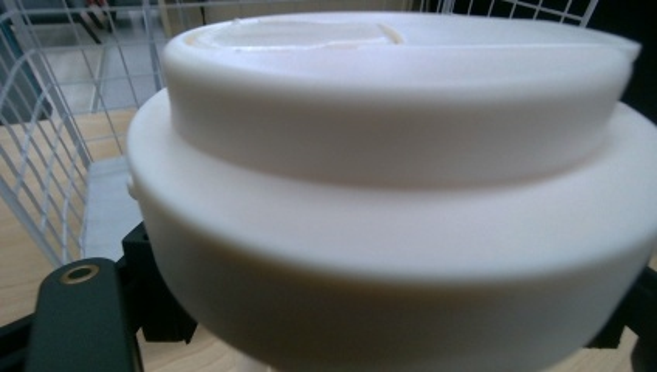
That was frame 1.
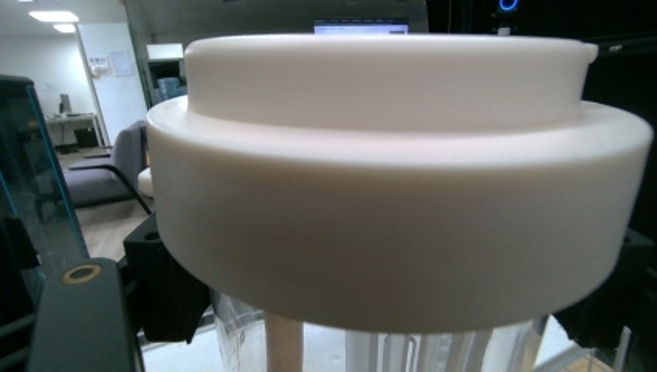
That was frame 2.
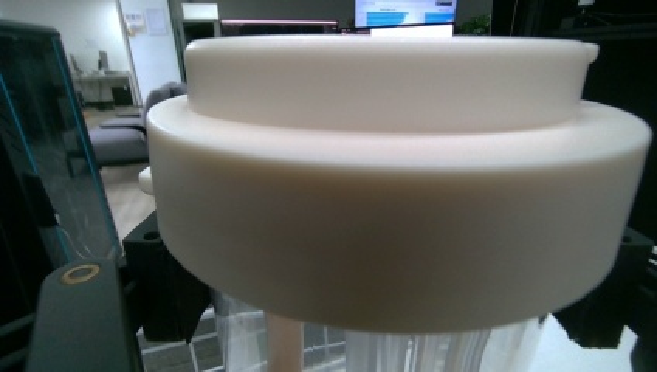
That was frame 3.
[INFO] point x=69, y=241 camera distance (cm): 126.5
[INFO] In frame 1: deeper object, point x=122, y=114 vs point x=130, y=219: point x=122, y=114
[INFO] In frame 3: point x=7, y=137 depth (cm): 96.2
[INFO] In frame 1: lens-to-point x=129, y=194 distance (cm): 28.0
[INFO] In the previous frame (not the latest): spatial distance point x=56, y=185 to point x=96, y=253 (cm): 95.3
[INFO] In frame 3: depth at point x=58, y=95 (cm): 128.2
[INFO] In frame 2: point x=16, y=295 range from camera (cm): 107.4
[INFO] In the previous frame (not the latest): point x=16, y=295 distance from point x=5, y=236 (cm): 19.8
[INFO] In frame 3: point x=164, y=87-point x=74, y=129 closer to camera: point x=74, y=129
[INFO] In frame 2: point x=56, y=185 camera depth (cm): 147.7
